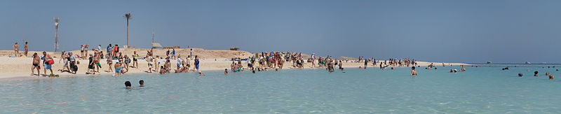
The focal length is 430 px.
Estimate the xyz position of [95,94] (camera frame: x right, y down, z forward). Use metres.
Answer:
(-7.13, 1.46, 16.44)

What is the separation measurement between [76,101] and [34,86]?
23.4 feet

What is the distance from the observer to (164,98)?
15.7 metres

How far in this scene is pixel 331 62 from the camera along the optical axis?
45500 millimetres

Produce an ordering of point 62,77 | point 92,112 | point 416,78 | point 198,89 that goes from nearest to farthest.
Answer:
point 92,112 → point 198,89 → point 62,77 → point 416,78

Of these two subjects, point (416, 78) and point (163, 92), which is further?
point (416, 78)

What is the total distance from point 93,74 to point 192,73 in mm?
7942

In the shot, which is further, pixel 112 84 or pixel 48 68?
pixel 48 68

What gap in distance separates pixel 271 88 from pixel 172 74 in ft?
50.2

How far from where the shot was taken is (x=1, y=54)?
2749 inches

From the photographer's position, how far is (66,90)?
17906 mm

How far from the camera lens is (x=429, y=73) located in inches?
1789

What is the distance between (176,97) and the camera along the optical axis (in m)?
16.0

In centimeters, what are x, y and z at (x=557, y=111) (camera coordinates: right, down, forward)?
(829, 164, 1273)

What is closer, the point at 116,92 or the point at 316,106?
the point at 316,106

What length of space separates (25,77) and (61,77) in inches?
81.8

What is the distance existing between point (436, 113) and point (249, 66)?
3423 centimetres

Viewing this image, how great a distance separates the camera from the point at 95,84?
21766 mm

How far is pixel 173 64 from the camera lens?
45156mm

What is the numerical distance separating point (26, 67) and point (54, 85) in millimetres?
14389

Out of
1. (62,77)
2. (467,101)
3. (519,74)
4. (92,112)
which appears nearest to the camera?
(92,112)

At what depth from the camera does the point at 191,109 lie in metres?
12.7

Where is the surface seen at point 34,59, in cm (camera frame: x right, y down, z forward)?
(-1504, 13, 2598)
